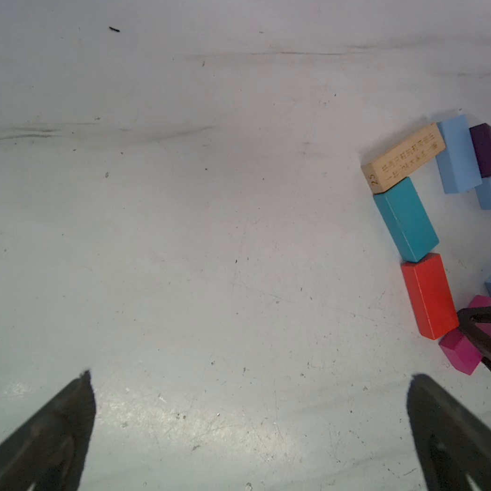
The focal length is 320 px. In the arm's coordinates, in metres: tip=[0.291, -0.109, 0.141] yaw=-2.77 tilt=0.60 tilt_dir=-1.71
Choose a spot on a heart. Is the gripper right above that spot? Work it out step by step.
Heart: at (405, 220)
Where the gripper would land: (177, 296)
Gap right in the picture ≈ 0.177 m
Gap up in the picture ≈ 0.048 m
Picture right, in the arm's axes = (cos(yaw), sin(yaw)) = (cos(-2.77), sin(-2.77)) = (-0.932, -0.363)
Picture up, in the arm's axes = (-sin(yaw), cos(yaw)) = (0.363, -0.932)
Move = gap right × picture right + gap up × picture up = 0.177 × (-0.932, -0.363) + 0.048 × (0.363, -0.932) = (-0.148, -0.109) m
Goal = tip + move = (0.291, -0.109) + (-0.148, -0.109) = (0.143, -0.218) m
Length of the move = √((-0.148)² + (-0.109)²) = 0.184 m
Lined up (within 0.02 m)? 0.184 ≥ 0.02, so no
